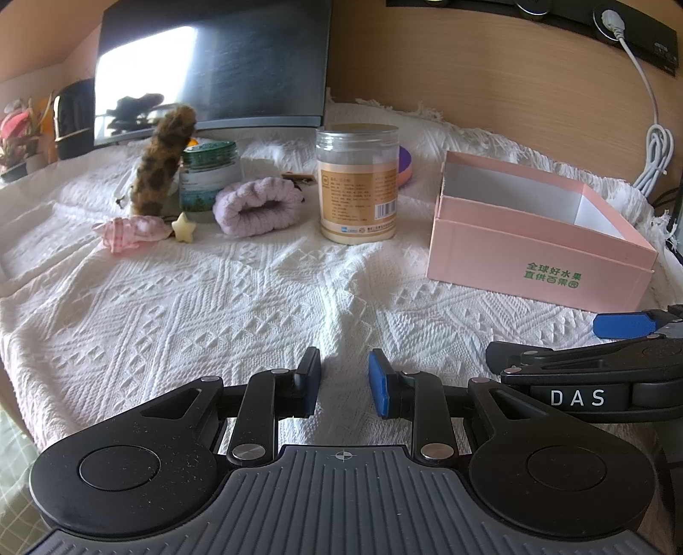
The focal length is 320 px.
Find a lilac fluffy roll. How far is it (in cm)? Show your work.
Position in the image: (255, 207)
Opposite edges: (253, 180), (264, 234)
Size in the image = √((264 − 253)² + (234 − 180)²) = 55 px
True size ≈ 5.4 cm
Distance from the camera = focal length × true size ÷ size in the image = 320 × 5.4 ÷ 55 = 31.4 cm
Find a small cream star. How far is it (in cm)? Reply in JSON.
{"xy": [184, 227], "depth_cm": 28.4}
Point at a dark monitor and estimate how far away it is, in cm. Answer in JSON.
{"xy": [213, 64], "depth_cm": 41.3}
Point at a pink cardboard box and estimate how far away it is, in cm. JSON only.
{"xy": [542, 255], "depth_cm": 19.5}
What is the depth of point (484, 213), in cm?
19.7
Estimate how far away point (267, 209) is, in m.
0.305
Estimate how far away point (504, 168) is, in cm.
33.7
